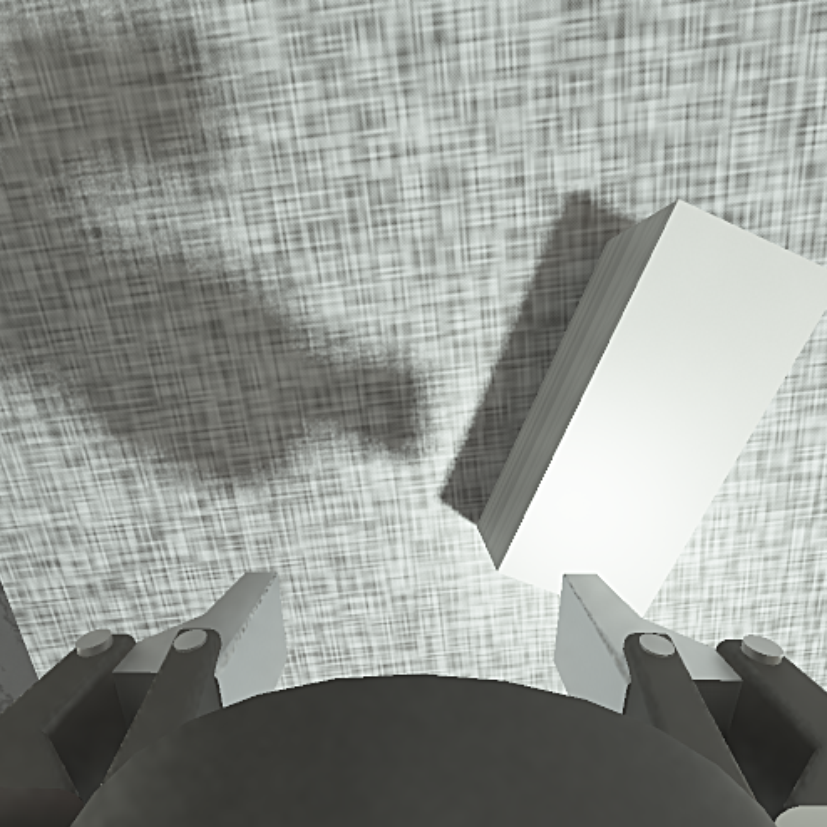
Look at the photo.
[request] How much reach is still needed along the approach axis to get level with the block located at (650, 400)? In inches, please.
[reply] 1.9 in
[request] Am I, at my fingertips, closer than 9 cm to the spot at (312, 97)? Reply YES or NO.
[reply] NO
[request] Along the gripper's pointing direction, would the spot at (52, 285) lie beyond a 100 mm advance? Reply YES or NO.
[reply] NO
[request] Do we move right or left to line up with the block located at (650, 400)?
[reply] right
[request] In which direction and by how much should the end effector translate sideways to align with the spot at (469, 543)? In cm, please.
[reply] right 2.1 cm
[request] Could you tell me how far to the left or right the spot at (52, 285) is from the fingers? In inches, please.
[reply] left 5.2 in
